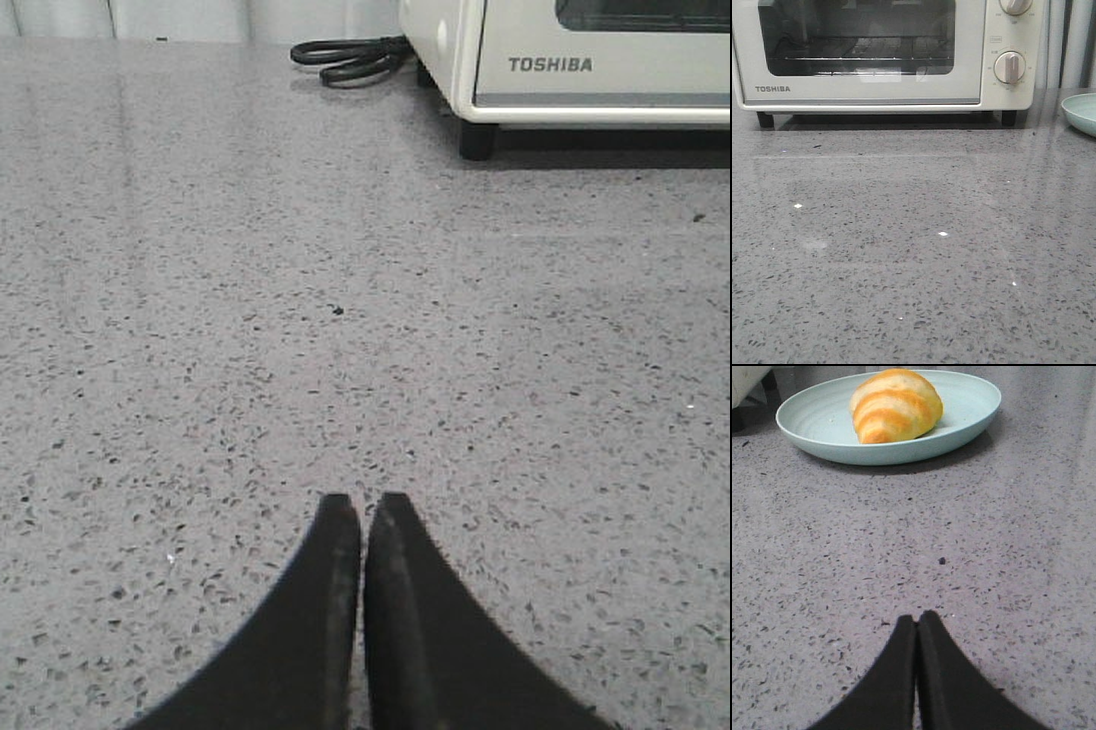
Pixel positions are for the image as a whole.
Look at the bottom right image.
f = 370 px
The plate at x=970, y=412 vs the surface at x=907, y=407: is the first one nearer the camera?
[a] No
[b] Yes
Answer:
a
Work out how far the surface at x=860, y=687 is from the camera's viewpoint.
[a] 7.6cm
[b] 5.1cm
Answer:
a
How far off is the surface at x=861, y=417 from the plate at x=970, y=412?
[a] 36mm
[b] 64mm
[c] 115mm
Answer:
c
